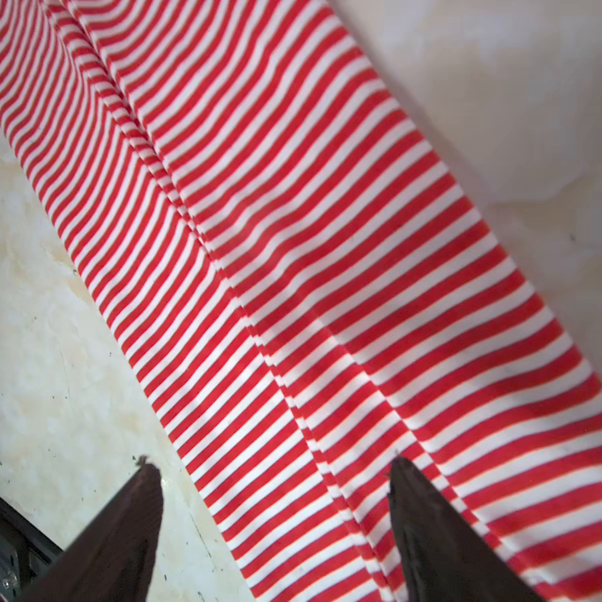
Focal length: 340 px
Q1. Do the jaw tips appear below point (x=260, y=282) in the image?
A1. Yes.

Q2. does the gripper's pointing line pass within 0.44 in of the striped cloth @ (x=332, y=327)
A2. No.

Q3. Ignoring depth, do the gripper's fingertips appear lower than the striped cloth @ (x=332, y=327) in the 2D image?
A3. Yes.

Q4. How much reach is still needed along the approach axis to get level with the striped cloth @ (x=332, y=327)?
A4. About 0.065 m.

